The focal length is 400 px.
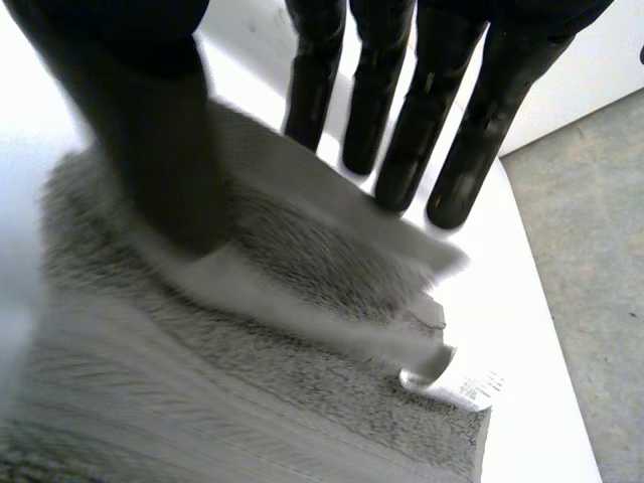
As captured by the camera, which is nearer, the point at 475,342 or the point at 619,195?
the point at 475,342

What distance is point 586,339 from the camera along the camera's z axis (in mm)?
568

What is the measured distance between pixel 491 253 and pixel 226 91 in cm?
41.5

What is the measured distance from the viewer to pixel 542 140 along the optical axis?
75.1cm

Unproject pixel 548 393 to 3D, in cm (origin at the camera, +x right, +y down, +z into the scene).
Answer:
(28.1, 19.0, 48.0)

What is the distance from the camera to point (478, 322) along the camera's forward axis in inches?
16.74

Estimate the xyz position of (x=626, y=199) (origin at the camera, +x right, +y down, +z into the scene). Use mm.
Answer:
(476, -60, 607)

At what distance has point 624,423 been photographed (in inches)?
19.82

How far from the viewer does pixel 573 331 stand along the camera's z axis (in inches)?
23.01

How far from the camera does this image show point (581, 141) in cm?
69.9

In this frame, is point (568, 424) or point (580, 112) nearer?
point (568, 424)

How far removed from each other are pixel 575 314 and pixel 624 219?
6.43 inches

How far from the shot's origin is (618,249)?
587mm

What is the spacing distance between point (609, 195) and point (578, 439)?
14.73 inches

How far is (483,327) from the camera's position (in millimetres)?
430

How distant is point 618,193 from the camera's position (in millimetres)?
619

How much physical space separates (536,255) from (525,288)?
0.398 ft

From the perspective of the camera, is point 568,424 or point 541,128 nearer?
point 568,424

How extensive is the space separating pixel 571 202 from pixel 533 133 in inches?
5.95

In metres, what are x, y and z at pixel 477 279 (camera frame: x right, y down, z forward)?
(0.187, 0.048, 0.466)

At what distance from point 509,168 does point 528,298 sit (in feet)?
1.024
